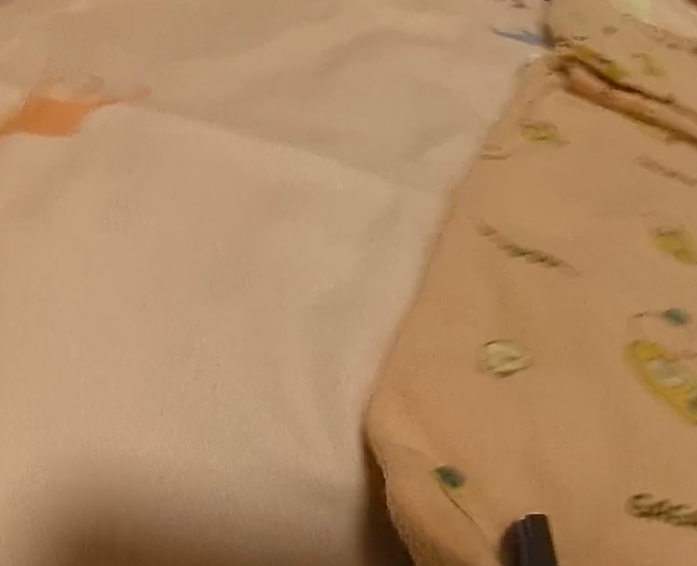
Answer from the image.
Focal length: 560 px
Q: From where this photo was taken, how far away is the small pink garment at pixel (677, 331) in metres?
A: 0.14 metres
Q: How far does the spot at pixel (249, 180) lie from the point of view of this shot in metres?
A: 0.16 metres
Q: Say the depth of the pink bedsheet at pixel (134, 221). In metres, please.
A: 0.14 metres
